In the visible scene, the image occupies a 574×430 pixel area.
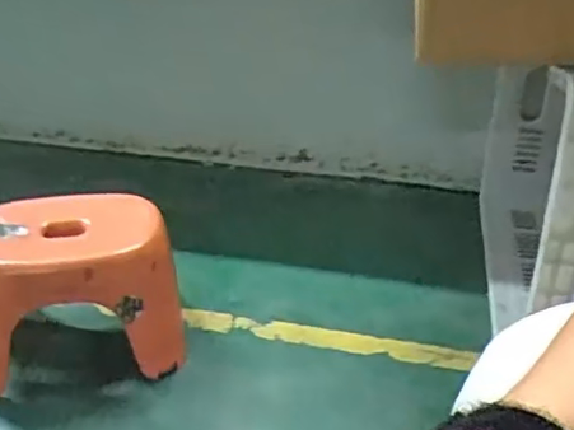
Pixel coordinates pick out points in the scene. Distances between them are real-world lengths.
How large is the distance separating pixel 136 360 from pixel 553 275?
0.558 metres

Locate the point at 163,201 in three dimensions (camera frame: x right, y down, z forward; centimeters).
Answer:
(-28.4, -3.1, 170.2)

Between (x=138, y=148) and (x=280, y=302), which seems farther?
(x=138, y=148)

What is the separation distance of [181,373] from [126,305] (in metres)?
0.127

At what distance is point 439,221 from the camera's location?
162.7 centimetres

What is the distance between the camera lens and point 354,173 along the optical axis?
161.0 cm

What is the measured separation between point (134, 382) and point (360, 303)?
38.4 centimetres

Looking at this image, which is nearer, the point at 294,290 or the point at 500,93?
the point at 294,290

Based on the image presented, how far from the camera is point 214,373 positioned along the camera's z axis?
1.041 m

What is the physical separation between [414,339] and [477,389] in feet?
2.374

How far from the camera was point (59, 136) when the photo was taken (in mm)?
1760

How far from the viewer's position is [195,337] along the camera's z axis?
3.702 feet

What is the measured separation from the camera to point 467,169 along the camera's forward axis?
5.143ft

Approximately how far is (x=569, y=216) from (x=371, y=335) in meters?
0.412

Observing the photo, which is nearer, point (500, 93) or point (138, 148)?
point (500, 93)

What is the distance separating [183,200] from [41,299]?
2.408 feet

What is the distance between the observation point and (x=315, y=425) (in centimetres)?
93.1

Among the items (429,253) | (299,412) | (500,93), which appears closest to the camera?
(299,412)

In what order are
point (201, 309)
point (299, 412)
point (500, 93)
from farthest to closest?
point (500, 93) > point (201, 309) > point (299, 412)

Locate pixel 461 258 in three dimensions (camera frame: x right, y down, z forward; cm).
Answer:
(39.3, 9.9, 166.5)

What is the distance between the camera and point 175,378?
40.35 inches

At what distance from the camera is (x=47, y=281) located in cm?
95.4

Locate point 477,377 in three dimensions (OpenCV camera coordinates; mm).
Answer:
(111, 94, 428)
